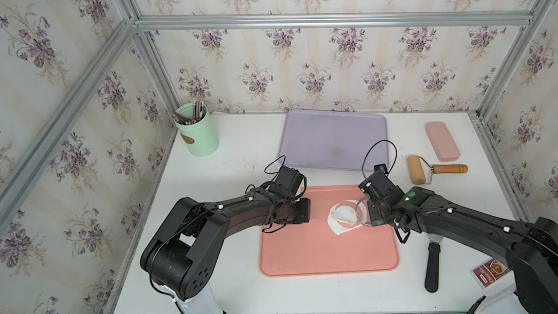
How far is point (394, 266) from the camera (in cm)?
85.5
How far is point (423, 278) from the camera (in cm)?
84.6
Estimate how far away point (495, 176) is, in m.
1.06
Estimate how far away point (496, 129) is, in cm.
120.8
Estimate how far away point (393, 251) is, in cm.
88.6
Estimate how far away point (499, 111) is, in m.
1.19
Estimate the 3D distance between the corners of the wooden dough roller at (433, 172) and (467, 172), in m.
0.11
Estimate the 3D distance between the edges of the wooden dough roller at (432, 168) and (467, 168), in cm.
11.3
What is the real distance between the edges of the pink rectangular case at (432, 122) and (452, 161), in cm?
17.3
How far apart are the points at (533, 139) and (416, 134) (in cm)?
36.0
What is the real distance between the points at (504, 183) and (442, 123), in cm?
29.4
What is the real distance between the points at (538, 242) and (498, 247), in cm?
5.3
